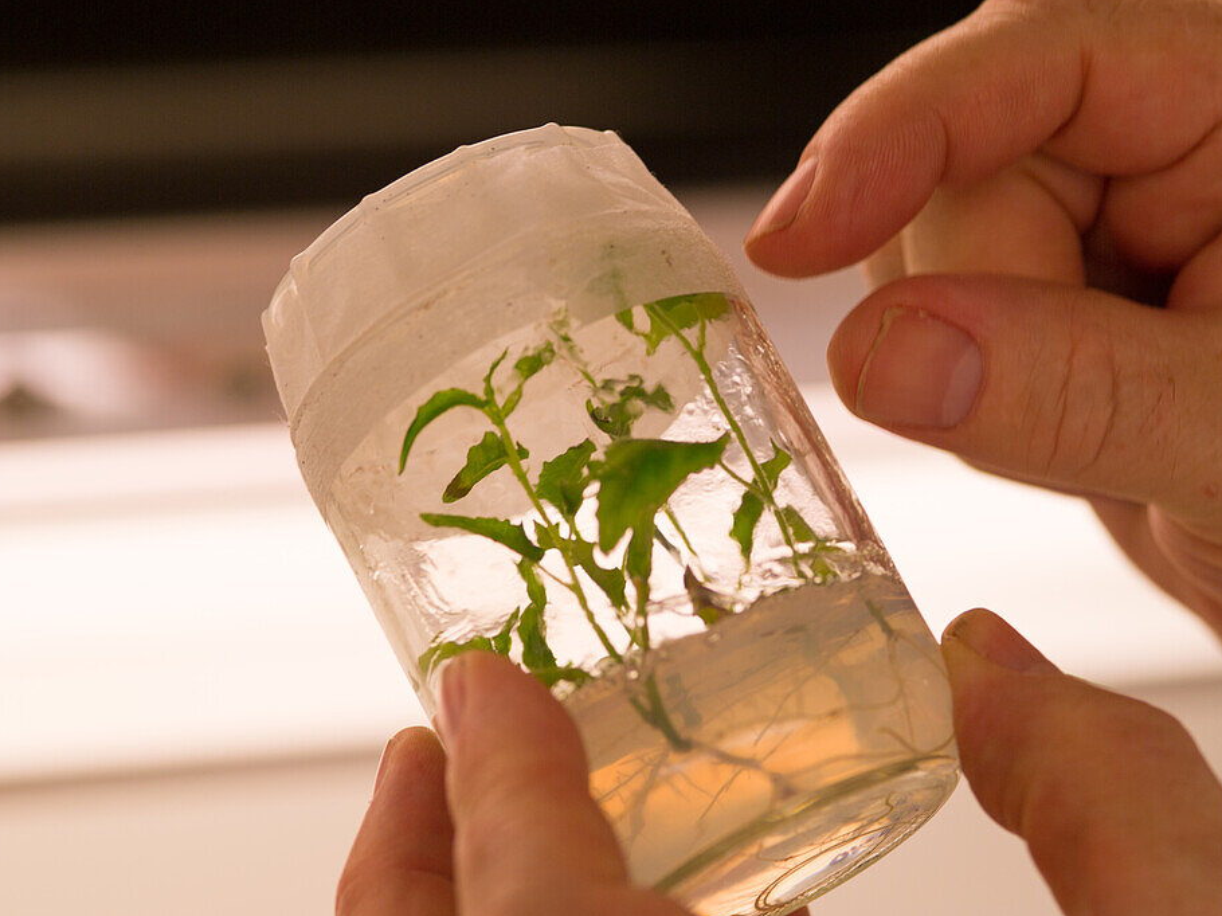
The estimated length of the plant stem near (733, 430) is 40 mm.
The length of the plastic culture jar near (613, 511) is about 104 mm.
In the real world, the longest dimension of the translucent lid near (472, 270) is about 55 mm.
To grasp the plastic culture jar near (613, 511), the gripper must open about 60 mm.
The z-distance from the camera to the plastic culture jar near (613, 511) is 211 mm.
